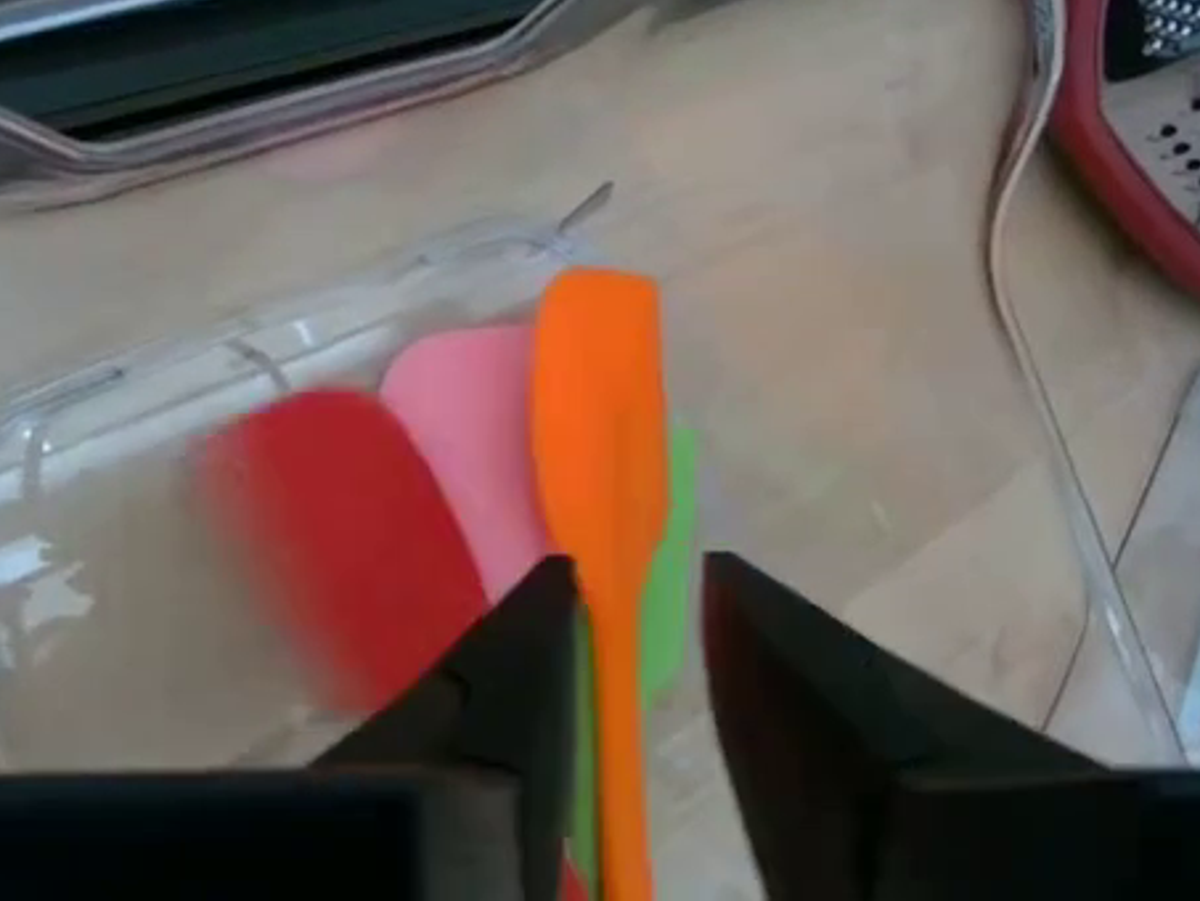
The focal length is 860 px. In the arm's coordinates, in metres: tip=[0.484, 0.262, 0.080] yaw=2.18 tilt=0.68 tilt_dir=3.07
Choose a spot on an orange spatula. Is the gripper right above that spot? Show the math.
Orange spatula: pixel (600, 478)
Spot straight below the gripper: (446, 580)
Offset right in the image ≈ 0.015 m
Offset up in the image ≈ 0.018 m
Image right, in the arm's axes = (cos(yaw), sin(yaw)) = (cos(2.18), sin(2.18)) = (-0.572, 0.820)
Image up, in the arm's axes = (-sin(yaw), cos(yaw)) = (-0.820, -0.572)
Move = offset right · image right + offset up · image up = 0.015 · (-0.572, 0.820) + 0.018 · (-0.820, -0.572) = (-0.023, 0.002) m
Target = tip + move = (0.484, 0.262) + (-0.023, 0.002) = (0.461, 0.264) m
Length of the move = √((-0.023)² + 0.002²) = 0.023 m
Lined up (within 0.02 m)? 0.023 ≥ 0.02, so no
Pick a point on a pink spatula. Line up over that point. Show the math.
Pink spatula: pixel (470, 451)
Spot straight below the gripper: (446, 580)
Offset right in the image ≈ 0.001 m
Offset up in the image ≈ 0.025 m
Image right, in the arm's axes = (cos(yaw), sin(yaw)) = (cos(2.18), sin(2.18)) = (-0.572, 0.820)
Image up, in the arm's axes = (-sin(yaw), cos(yaw)) = (-0.820, -0.572)
Move = offset right · image right + offset up · image up = 0.001 · (-0.572, 0.820) + 0.025 · (-0.820, -0.572) = (-0.021, -0.013) m
Target = tip + move = (0.484, 0.262) + (-0.021, -0.013) = (0.463, 0.249) m
Length of the move = √((-0.021)² + (-0.013)²) = 0.025 m
Lined up to begin with (within 0.02 m)? 0.025 ≥ 0.02, so no
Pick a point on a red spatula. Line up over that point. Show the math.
Red spatula: pixel (335, 520)
Spot straight below the gripper: (446, 580)
Offset right in the image ≈ -0.023 m
Offset up in the image ≈ 0.011 m
Image right, in the arm's axes = (cos(yaw), sin(yaw)) = (cos(2.18), sin(2.18)) = (-0.572, 0.820)
Image up, in the arm's axes = (-sin(yaw), cos(yaw)) = (-0.820, -0.572)
Move = offset right · image right + offset up · image up = -0.023 · (-0.572, 0.820) + 0.011 · (-0.820, -0.572) = (0.004, -0.025) m
Target = tip + move = (0.484, 0.262) + (0.004, -0.025) = (0.488, 0.237) m
Length of the move = √(0.004² + (-0.025)²) = 0.025 m
Lined up to begin with (within 0.02 m)? 0.025 ≥ 0.02, so no
